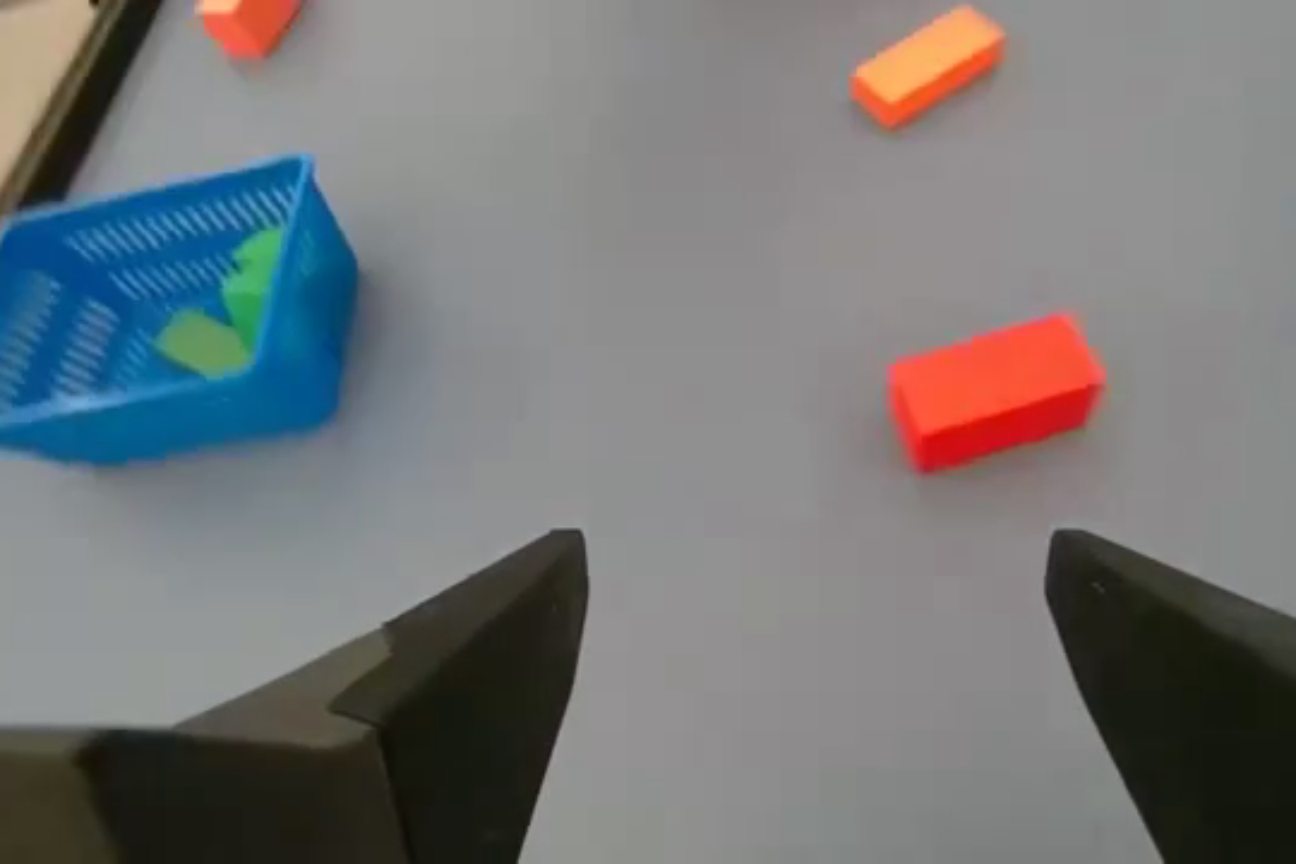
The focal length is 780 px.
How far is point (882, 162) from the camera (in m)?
0.344
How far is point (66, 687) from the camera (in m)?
0.294
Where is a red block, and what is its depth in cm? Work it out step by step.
Location: (994, 392)
Opposite edges: (981, 337), (1014, 445)
Size in pixels = √((1014 − 981)² + (445 − 337)²) = 113 px
Physical size ≈ 3.9 cm
Depth = focal length × physical size / size in pixels = 780 × 3.9 / 113 = 26.9 cm
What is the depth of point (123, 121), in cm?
46.6
